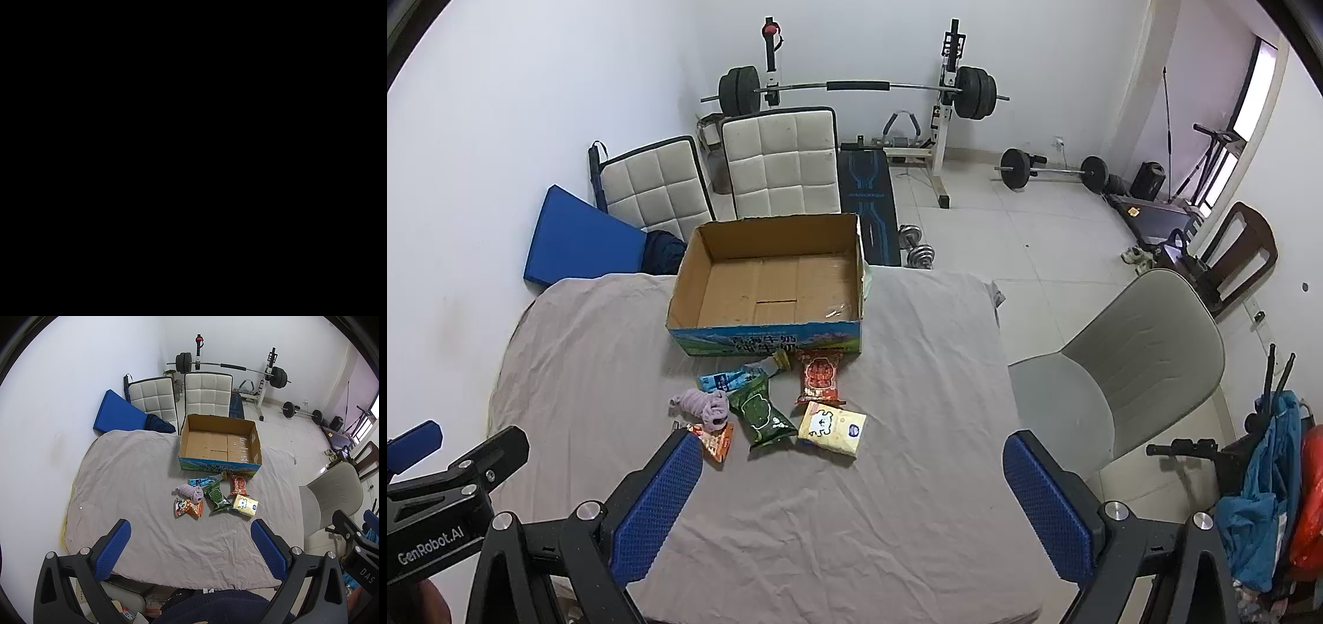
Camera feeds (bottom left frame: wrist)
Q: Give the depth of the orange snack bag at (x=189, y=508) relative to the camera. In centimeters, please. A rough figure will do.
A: The orange snack bag at (x=189, y=508) lies at roughly 51 cm from the camera.
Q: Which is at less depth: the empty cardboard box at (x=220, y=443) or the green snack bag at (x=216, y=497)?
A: Between the green snack bag at (x=216, y=497) and the empty cardboard box at (x=220, y=443), the nearer to the camera turns out to be the green snack bag.
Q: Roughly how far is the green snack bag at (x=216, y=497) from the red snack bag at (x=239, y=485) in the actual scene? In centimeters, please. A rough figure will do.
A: Straight-line distance, the green snack bag at (x=216, y=497) to the red snack bag at (x=239, y=485): 11 cm.
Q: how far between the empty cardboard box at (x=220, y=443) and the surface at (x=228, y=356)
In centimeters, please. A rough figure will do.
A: Straight-line distance, the empty cardboard box at (x=220, y=443) to the surface at (x=228, y=356): 165 cm.
